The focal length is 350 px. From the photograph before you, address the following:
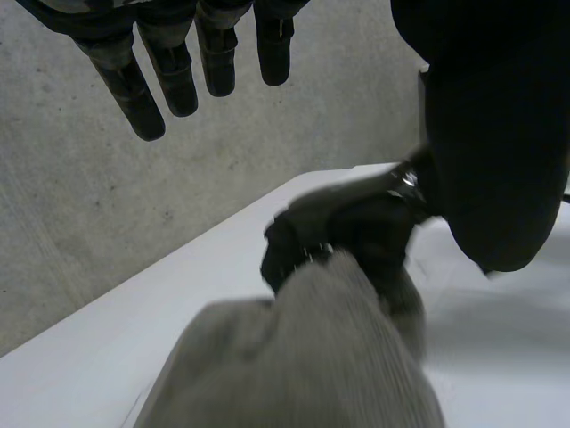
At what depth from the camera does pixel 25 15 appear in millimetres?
539

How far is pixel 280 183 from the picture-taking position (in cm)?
96.5

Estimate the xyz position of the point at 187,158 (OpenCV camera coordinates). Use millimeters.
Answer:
(-212, -127, 753)

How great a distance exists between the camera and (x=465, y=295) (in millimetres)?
350

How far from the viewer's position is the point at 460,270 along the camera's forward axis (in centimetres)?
38.7

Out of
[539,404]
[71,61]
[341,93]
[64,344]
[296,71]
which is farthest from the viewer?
[341,93]

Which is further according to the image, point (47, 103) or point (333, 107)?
point (333, 107)

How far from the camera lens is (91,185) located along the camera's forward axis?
2.014 feet

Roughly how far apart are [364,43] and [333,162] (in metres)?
0.49

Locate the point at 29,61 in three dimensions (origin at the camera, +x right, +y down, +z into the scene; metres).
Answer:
(-0.402, -0.243, 0.543)

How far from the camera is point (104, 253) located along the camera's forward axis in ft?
2.08

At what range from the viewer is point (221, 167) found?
81.9cm

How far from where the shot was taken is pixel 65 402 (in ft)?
1.23

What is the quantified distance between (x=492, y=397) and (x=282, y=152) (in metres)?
0.80

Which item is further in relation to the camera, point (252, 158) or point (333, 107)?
point (333, 107)

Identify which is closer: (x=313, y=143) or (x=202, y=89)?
(x=202, y=89)

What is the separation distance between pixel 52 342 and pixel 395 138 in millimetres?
1361

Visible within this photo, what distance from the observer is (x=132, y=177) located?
667 mm

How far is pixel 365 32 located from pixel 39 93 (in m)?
1.10

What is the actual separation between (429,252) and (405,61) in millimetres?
1354

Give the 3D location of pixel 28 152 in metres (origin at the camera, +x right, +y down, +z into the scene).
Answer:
(-0.406, -0.102, 0.545)

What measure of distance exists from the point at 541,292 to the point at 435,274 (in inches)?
3.91

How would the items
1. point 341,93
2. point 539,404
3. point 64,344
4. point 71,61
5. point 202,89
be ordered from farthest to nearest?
point 341,93 > point 202,89 > point 71,61 > point 64,344 > point 539,404
